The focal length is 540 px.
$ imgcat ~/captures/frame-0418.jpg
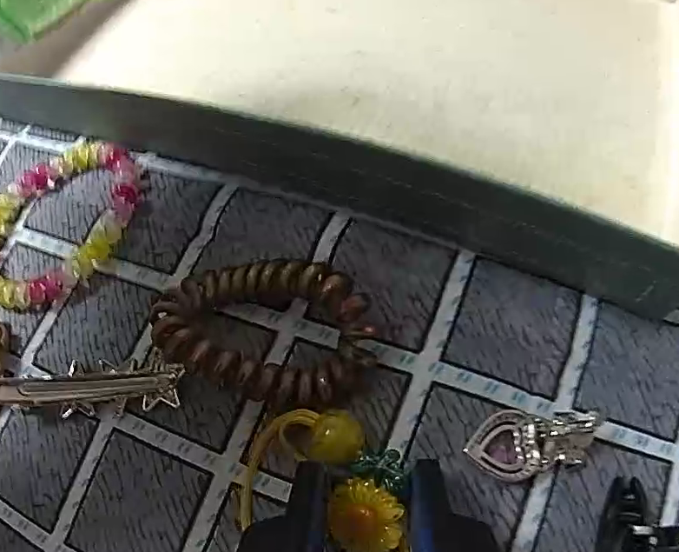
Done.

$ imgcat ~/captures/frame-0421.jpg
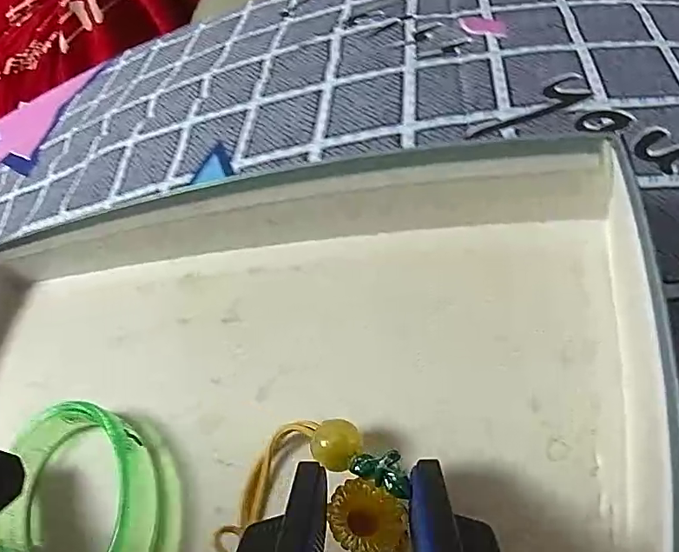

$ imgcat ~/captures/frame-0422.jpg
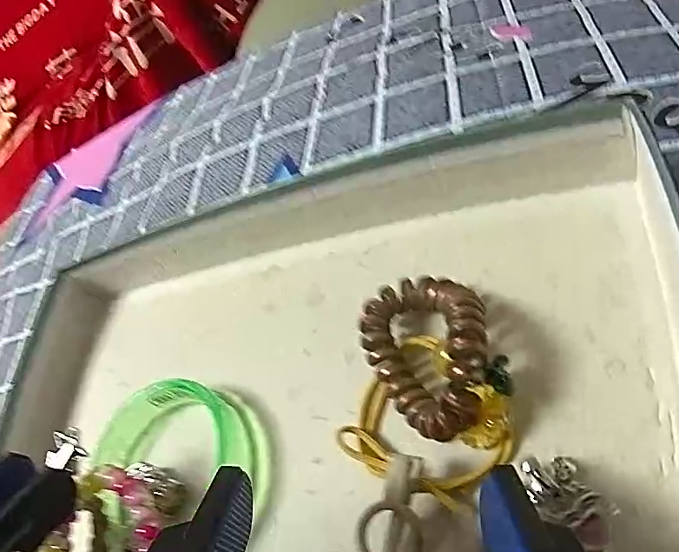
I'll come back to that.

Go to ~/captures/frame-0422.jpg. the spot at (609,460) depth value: 0.12 m.
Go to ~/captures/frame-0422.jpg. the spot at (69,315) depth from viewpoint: 0.28 m.
